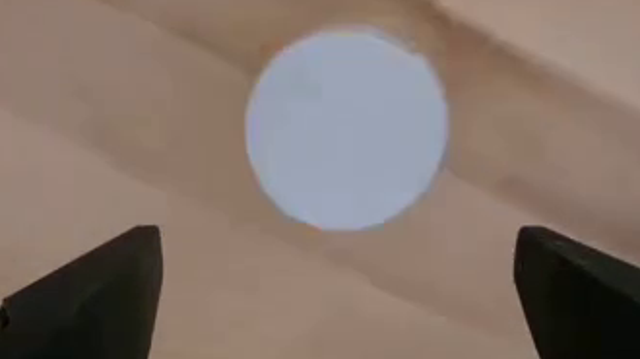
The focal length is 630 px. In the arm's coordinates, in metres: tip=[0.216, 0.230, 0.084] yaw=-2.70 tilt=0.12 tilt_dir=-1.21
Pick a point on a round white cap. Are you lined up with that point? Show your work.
Round white cap: at (348, 129)
Where the gripper would land: (333, 192)
Gap right in the picture: about 0.003 m
Gap up in the picture: about 0.014 m
Picture right, in the arm's axes = (cos(yaw), sin(yaw)) = (cos(-2.70), sin(-2.70)) = (-0.904, -0.427)
Picture up, in the arm's axes = (-sin(yaw), cos(yaw)) = (0.427, -0.904)
Move = gap right * picture right + gap up * picture up = 0.003 * (-0.904, -0.427) + 0.014 * (0.427, -0.904) = (0.003, -0.014) m
New position = tip + move = (0.216, 0.230) + (0.003, -0.014) = (0.219, 0.216) m
Length of the move = sqrt(0.003^2 + (-0.014)^2) = 0.014 m
Lined up (within 0.02 m)? 0.014 < 0.02, so yes
